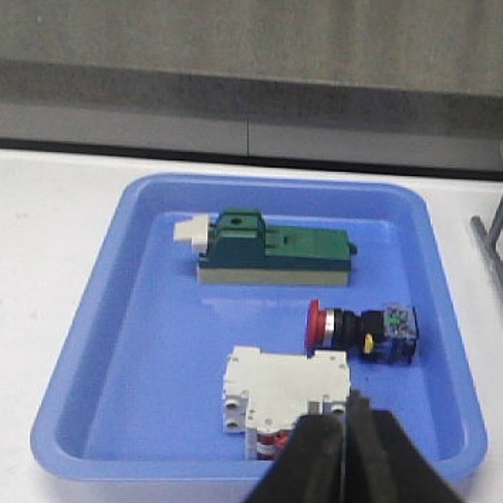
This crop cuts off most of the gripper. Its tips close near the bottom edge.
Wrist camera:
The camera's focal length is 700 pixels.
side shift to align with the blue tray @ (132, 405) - Left by 13 cm
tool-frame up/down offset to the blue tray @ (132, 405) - Down by 15 cm
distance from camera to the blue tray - 44 cm
